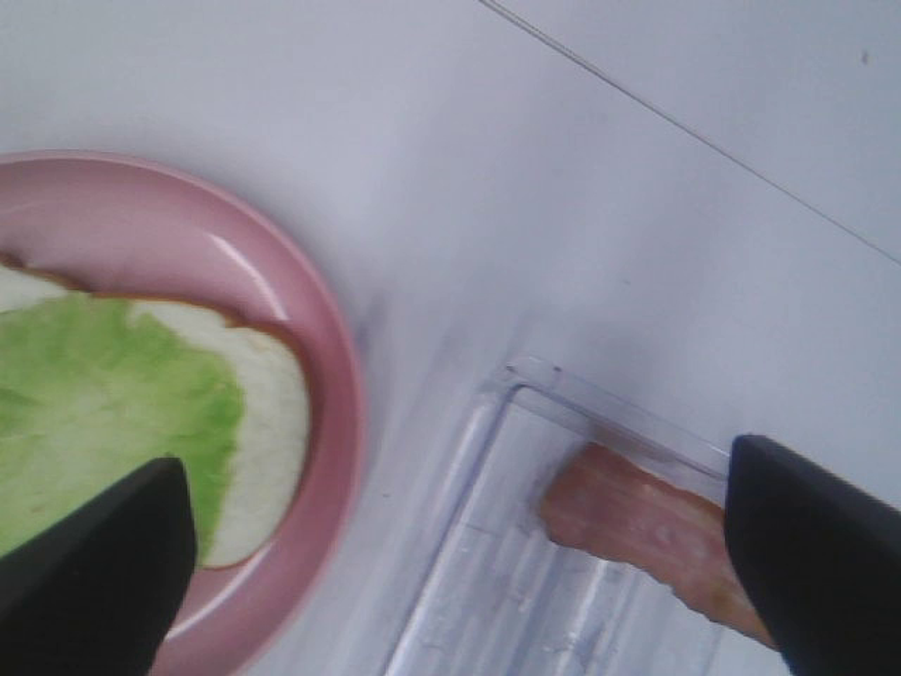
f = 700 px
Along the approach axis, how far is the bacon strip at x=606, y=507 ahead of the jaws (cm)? 17.5 cm
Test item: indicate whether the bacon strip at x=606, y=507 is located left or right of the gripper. right
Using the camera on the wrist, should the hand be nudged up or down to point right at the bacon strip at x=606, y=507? down
